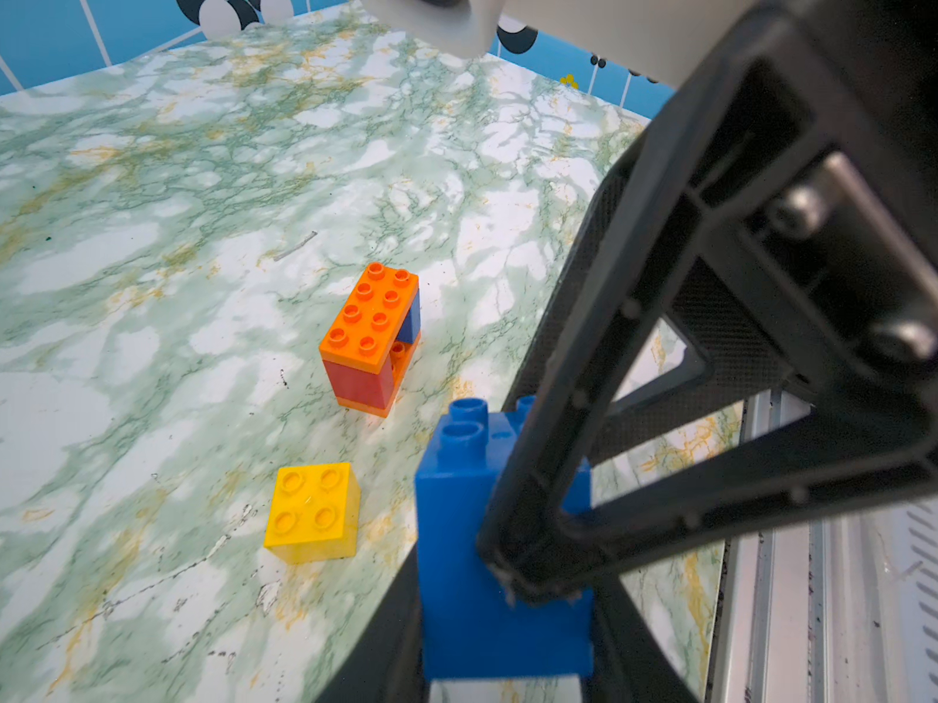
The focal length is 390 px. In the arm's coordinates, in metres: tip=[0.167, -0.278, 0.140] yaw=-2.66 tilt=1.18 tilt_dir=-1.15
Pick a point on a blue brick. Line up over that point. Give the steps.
Blue brick: at (465, 547)
Where the gripper would land: (498, 552)
Error right in the image ~ -0.010 m
Error up in the image ~ -0.005 m
Image right, in the arm's axes = (cos(yaw), sin(yaw)) = (cos(-2.66), sin(-2.66)) = (-0.886, -0.463)
Image up, in the arm's axes = (-sin(yaw), cos(yaw)) = (0.463, -0.886)
Move = error right * image right + error up * image up = -0.010 * (-0.886, -0.463) + (-0.005) * (0.463, -0.886) = (0.007, 0.009) m
Goal = tip + move = (0.167, -0.278) + (0.007, 0.009) = (0.174, -0.269) m
Length of the move = sqrt(0.007**2 + 0.009**2) = 0.011 m
Lined up before moving (within 0.02 m)? 0.011 < 0.02, so yes
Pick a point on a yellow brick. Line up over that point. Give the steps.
Yellow brick: at (314, 511)
Where the gripper would land: (498, 552)
Error right in the image ~ -0.072 m
Error up in the image ~ 0.035 m
Image right, in the arm's axes = (cos(yaw), sin(yaw)) = (cos(-2.66), sin(-2.66)) = (-0.886, -0.463)
Image up, in the arm's axes = (-sin(yaw), cos(yaw)) = (0.463, -0.886)
Move = error right * image right + error up * image up = -0.072 * (-0.886, -0.463) + 0.035 * (0.463, -0.886) = (0.080, 0.002) m
Goal = tip + move = (0.167, -0.278) + (0.080, 0.002) = (0.247, -0.276) m
Length of the move = sqrt(0.080**2 + 0.002**2) = 0.080 m
Lined up before moving (within 0.02 m)? 0.080 >= 0.02, so no
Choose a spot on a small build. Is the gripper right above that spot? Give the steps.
Small build: at (371, 340)
Where the gripper would land: (498, 552)
Error right in the image ~ -0.058 m
Error up in the image ~ 0.109 m
Image right, in the arm's axes = (cos(yaw), sin(yaw)) = (cos(-2.66), sin(-2.66)) = (-0.886, -0.463)
Image up, in the arm's axes = (-sin(yaw), cos(yaw)) = (0.463, -0.886)
Move = error right * image right + error up * image up = -0.058 * (-0.886, -0.463) + 0.109 * (0.463, -0.886) = (0.102, -0.070) m
Goal = tip + move = (0.167, -0.278) + (0.102, -0.070) = (0.269, -0.348) m
Length of the move = sqrt(0.102**2 + (-0.070)**2) = 0.124 m
Lined up (within 0.02 m)? 0.124 >= 0.02, so no
